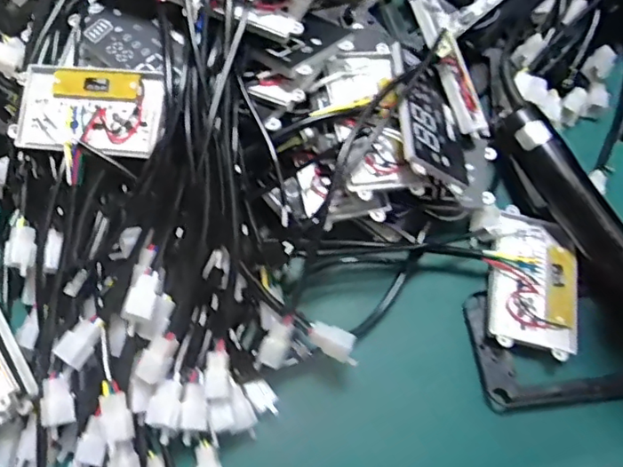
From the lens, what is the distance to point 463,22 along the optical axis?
49.0cm

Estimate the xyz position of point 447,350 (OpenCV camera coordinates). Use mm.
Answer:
(105, 91, 433)

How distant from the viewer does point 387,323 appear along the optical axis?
1.427ft

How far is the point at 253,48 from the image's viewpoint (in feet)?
1.291

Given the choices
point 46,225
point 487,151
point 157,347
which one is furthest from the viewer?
point 487,151

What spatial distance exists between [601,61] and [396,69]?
209 millimetres

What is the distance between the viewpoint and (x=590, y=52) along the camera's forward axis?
50.9 centimetres

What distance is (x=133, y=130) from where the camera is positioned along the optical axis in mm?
380

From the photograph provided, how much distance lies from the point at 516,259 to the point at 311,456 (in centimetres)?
21.6

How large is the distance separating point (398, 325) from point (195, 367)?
161mm

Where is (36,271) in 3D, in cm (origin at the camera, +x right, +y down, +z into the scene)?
(-19.5, 2.7, 38.4)

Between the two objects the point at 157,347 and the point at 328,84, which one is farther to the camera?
the point at 328,84

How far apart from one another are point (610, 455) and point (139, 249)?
36.9cm

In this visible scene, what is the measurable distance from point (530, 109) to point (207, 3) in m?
0.263

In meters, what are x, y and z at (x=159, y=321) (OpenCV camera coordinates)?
(-0.101, 0.059, 0.360)

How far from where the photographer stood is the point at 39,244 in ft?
1.272

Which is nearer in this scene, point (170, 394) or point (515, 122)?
point (170, 394)

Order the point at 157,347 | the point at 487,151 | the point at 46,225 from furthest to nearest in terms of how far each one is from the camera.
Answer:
the point at 487,151 → the point at 46,225 → the point at 157,347

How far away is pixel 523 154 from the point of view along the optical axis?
45.1cm

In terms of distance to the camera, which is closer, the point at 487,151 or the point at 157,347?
the point at 157,347

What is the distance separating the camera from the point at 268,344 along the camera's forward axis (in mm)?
370

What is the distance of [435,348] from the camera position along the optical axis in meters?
0.434

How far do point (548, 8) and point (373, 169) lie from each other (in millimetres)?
264
